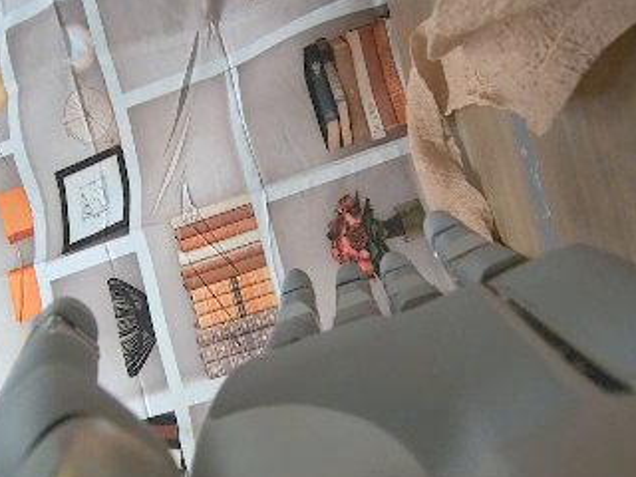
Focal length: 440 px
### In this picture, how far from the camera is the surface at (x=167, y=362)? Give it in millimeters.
529mm

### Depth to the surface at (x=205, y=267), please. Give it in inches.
21in

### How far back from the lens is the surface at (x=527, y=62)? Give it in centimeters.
15cm

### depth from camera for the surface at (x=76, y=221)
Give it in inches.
22in

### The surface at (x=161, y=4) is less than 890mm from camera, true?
yes

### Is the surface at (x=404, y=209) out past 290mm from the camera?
yes

